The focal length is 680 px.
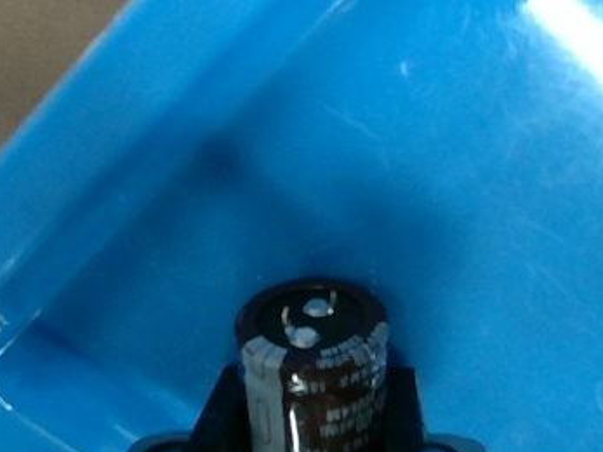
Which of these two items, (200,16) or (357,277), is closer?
(200,16)

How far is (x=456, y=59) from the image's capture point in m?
0.123

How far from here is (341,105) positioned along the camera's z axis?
0.420ft

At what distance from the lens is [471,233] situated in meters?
0.140

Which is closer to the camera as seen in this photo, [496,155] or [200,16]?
[200,16]

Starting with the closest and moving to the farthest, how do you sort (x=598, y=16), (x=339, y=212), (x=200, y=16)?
(x=200, y=16)
(x=598, y=16)
(x=339, y=212)

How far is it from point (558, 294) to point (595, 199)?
24 mm

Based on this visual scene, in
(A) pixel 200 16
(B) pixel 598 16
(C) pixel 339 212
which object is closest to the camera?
(A) pixel 200 16

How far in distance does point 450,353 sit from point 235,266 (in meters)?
0.053

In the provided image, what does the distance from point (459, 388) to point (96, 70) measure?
10.8 cm

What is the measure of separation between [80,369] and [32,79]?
6.7 cm

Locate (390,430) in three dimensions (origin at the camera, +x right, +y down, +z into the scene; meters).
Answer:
(0.018, 0.040, 0.134)

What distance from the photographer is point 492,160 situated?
132mm

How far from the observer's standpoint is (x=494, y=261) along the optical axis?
0.468ft

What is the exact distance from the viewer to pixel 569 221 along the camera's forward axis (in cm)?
13.7

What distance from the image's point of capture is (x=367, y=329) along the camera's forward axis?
0.441ft

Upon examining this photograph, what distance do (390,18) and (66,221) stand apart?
6.6 cm

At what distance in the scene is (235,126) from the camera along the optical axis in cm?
13.2

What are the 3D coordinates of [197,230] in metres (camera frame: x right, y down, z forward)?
(-0.021, 0.001, 0.142)

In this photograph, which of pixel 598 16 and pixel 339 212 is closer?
pixel 598 16

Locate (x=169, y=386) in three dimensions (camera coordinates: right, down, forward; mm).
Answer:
(-30, 37, 163)

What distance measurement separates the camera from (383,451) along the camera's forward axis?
0.144 meters

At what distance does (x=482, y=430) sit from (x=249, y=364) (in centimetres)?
6.6
